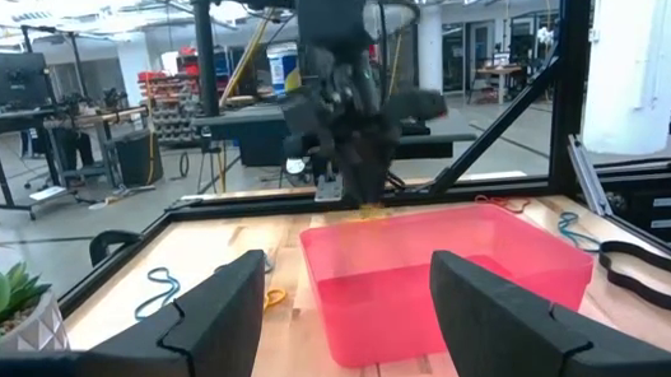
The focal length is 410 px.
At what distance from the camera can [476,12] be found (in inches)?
128.64

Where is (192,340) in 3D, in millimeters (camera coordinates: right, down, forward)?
(-21, 23, 60)

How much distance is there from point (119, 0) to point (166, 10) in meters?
0.356

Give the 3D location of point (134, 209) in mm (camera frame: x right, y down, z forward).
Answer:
(-1258, 131, 2495)

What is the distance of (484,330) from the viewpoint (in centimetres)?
8.0

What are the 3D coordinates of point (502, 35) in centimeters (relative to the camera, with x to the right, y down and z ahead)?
(131.2, -121.2, 334.3)

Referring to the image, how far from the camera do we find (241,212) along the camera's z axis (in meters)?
0.584

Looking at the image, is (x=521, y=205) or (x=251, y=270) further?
(x=521, y=205)

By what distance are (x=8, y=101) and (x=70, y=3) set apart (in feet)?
3.921

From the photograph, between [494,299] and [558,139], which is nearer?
[494,299]

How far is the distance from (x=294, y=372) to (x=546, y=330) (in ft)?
0.863

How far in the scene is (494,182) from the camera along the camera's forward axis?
688 millimetres

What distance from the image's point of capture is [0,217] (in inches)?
100.50

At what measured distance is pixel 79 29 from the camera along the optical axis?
316.0 centimetres

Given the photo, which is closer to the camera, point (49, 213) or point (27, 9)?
point (49, 213)

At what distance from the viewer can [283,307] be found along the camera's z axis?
36.7 cm

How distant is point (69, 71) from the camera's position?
3.223 meters

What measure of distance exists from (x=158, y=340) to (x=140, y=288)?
395 millimetres

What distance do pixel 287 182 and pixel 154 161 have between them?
2307 mm

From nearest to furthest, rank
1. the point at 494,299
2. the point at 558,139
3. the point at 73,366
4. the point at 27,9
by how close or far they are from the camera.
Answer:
the point at 73,366, the point at 494,299, the point at 558,139, the point at 27,9

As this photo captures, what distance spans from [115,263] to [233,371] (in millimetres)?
448

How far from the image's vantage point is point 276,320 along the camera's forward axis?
351 mm

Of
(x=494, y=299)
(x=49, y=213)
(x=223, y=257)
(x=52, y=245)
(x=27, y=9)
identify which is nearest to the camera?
(x=494, y=299)
